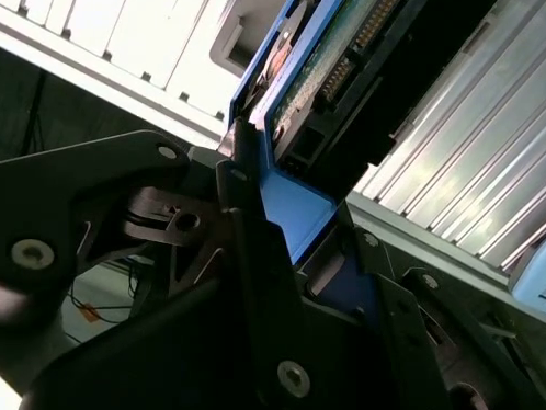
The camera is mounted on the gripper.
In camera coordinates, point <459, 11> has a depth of 108 millimetres.
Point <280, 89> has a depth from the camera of 161 millimetres.
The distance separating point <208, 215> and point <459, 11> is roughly 80 millimetres.
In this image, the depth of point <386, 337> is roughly 87 millimetres.
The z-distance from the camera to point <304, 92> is 138 millimetres.
